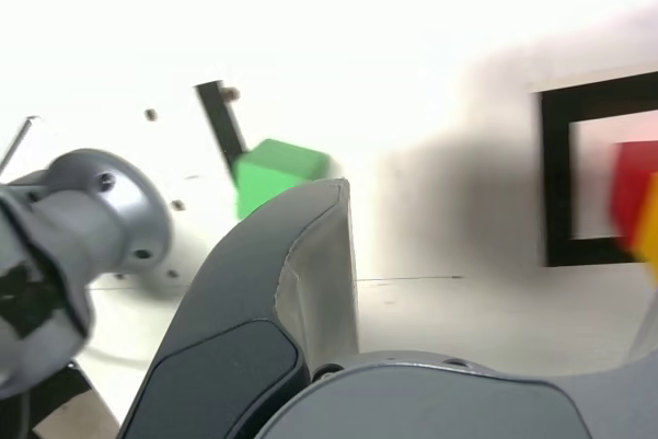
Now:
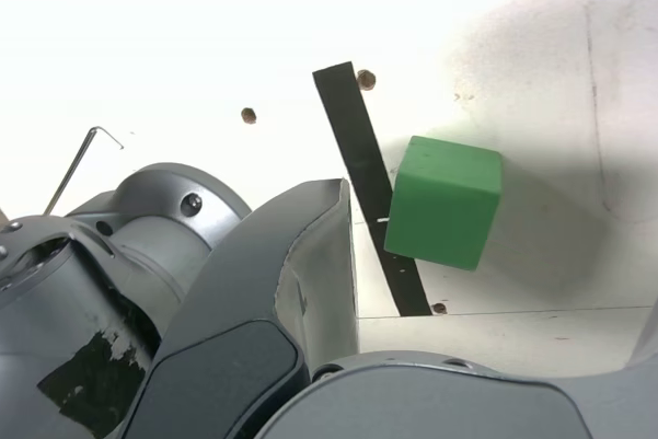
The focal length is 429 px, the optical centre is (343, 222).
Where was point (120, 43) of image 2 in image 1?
[53, 53]
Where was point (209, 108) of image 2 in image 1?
[121, 108]
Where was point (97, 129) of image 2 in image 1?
[36, 118]
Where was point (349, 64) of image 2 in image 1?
[221, 81]
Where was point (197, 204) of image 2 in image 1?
[111, 182]
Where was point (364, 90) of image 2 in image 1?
[232, 101]
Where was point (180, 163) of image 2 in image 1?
[99, 149]
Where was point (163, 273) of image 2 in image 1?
[75, 231]
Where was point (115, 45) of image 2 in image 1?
[49, 54]
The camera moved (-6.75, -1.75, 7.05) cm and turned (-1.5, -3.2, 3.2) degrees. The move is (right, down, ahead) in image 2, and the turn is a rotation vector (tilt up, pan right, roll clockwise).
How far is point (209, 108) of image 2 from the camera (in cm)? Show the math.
Match in image 1: (121, 108)
Lens distortion: small
Corrected for the turn = (121, 108) rotated by (1.5, 3.2, -3.2) degrees = (143, 111)
Disparity in x = 143 - 209 = -66 px
Pixels from centre = 143 - 343 = -200 px
Depth = (focal length * move right - pixels from centre * move ahead) / disparity = (429 * (-6.75) - (-200) * 7.05) / (-66) = (-2895.75 - (-1410)) / (-66) = -1485.75 / (-66) = 22.5 cm
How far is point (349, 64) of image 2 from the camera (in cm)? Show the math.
Match in image 1: (221, 81)
Lens distortion: small
Corrected for the turn = (221, 81) rotated by (1.5, 3.2, -3.2) degrees = (238, 77)
Disparity in x = 238 - 349 = -111 px
Pixels from centre = 238 - 343 = -105 px
Depth = (focal length * move right - pixels from centre * move ahead) / disparity = (429 * (-6.75) - (-105) * 7.05) / (-111) = (-2895.75 - (-740.25)) / (-111) = -2155.5 / (-111) = 19.4 cm
